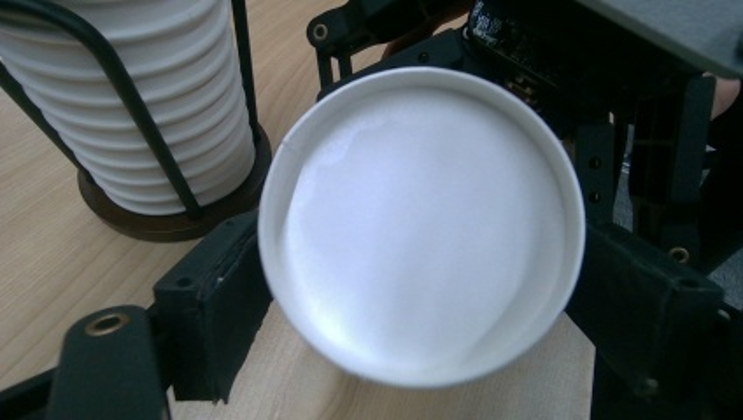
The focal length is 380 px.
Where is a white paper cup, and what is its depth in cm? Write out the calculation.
Location: (421, 223)
Opposite edges: (258, 227), (584, 227)
Span in the image = 584 - 258 = 326 px
Actual span ≈ 5.9 cm
Depth = focal length * actual span / span in the image = 380 * 5.9 / 326 = 6.9 cm
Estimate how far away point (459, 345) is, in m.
0.070
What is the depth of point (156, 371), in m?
0.053
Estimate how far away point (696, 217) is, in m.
0.102
